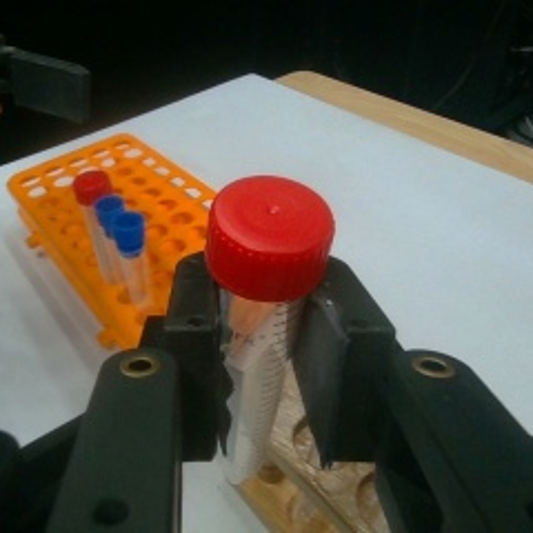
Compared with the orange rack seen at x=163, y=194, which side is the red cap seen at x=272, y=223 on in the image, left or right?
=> right
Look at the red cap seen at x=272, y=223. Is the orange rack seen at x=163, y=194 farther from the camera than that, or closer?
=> farther
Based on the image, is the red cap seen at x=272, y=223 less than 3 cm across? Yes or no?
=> Yes.
